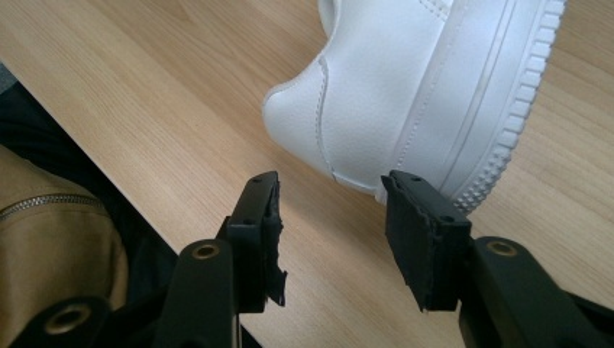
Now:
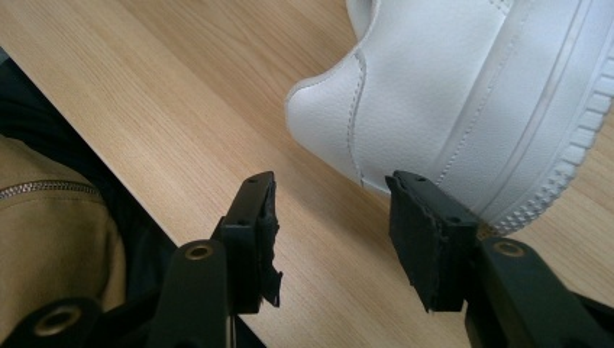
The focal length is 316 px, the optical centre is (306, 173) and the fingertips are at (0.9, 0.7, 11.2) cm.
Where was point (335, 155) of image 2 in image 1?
[308, 152]
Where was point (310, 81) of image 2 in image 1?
[282, 87]
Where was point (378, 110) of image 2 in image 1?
[341, 108]
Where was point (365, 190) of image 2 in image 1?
[339, 184]
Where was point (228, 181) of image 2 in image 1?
[217, 185]
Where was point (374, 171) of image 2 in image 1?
[342, 165]
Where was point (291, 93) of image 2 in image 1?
[267, 98]
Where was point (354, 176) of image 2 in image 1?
[326, 170]
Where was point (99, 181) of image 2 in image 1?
[102, 196]
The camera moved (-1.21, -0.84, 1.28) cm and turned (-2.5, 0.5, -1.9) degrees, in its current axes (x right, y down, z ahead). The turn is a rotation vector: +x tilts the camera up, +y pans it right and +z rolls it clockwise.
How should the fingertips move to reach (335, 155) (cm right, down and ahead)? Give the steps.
Same point in image 1: (308, 152)
Lens distortion: small
Without the rotation = (308, 152) rotated by (2.5, -0.5, 1.9) degrees = (306, 138)
Parallax in x = 306 − 335 = -29 px
Pixels from centre = 306 − 306 = 0 px
Depth = (focal length × move right − pixels from centre × move ahead) / parallax = (316 × (-1.21) − 0 × 1.28) / (-29) = (-382.36 − 0) / (-29) = -382.36 / (-29) = 13.2 cm
Right of the camera = (x − centre x) × depth / focal length = (335 − 306) × 13.2 / 316 = 1.2 cm
Down from the camera = (y − centre y) × depth / focal length = (155 − 173) × 13.2 / 316 = -0.8 cm
Offset = (right, down, depth) − fingertips = (1.2, -0.8, 13.2) − (0.9, 0.7, 11.2) = (0.3, -1.5, 2.0) cm
Between the fingers? no
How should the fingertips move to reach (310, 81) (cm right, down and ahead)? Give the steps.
Same point in image 1: (282, 87)
Lens distortion: small
Without the rotation = (282, 87) rotated by (2.5, -0.5, 1.9) degrees = (282, 71)
Parallax in x = 282 − 310 = -28 px
Pixels from centre = 282 − 306 = -24 px
Depth = (focal length × move right − pixels from centre × move ahead) / parallax = (316 × (-1.21) − (-24) × 1.28) / (-28) = (-382.36 − (-30.72)) / (-28) = -351.64 / (-28) = 12.6 cm
Right of the camera = (x − centre x) × depth / focal length = (310 − 306) × 12.6 / 316 = 0.2 cm
Down from the camera = (y − centre y) × depth / focal length = (81 − 173) × 12.6 / 316 = -3.7 cm
Offset = (right, down, depth) − fingertips = (0.2, -3.7, 12.6) − (0.9, 0.7, 11.2) = (-0.7, -4.4, 1.4) cm
Between the fingers? no
